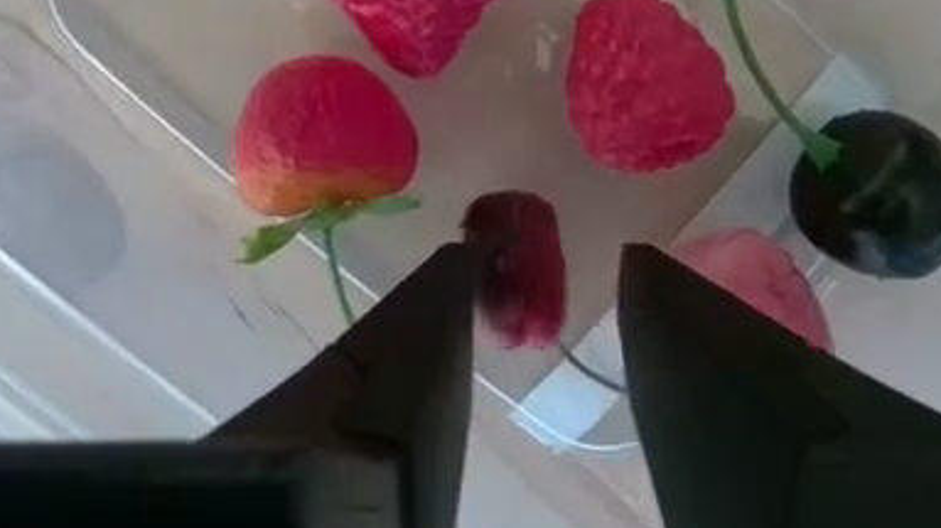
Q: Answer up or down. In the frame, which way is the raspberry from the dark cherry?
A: up
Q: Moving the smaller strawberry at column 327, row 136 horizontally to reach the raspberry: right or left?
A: right
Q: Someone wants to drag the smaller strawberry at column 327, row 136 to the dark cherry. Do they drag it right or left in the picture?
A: right
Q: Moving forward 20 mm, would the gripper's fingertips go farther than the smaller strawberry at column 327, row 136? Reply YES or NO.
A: YES
